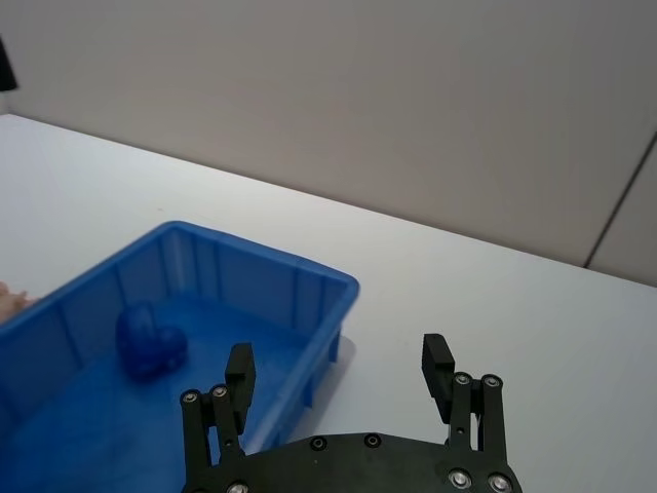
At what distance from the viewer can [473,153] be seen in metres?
0.481

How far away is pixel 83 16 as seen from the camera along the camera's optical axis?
0.577 meters

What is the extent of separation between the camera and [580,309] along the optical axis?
1.356ft

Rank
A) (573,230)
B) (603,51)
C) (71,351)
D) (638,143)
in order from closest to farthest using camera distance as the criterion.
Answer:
(71,351) → (603,51) → (638,143) → (573,230)

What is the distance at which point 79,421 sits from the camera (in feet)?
0.883

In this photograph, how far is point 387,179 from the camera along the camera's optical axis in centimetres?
53.7

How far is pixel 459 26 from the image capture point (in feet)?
1.384

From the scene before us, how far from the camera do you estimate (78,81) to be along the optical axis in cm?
64.1

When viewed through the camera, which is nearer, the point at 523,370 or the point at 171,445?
the point at 171,445

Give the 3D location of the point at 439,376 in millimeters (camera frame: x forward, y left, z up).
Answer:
(155, -43, -50)

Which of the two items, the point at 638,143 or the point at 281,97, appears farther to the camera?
the point at 281,97

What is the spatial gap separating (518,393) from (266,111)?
0.446 m

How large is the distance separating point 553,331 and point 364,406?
0.690 feet

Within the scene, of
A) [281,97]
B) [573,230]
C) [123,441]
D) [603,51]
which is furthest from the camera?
[281,97]

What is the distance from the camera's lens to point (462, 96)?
454 mm

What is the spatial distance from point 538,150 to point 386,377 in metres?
0.314

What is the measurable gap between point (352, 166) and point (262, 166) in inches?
5.49

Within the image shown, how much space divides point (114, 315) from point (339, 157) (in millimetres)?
344

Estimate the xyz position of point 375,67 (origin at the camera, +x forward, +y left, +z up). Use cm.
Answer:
(47.3, -5.7, 21.1)

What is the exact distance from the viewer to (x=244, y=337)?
0.342m

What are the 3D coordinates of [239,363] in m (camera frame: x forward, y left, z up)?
(0.160, 0.035, -0.046)

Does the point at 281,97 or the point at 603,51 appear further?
the point at 281,97

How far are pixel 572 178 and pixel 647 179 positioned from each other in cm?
7.0
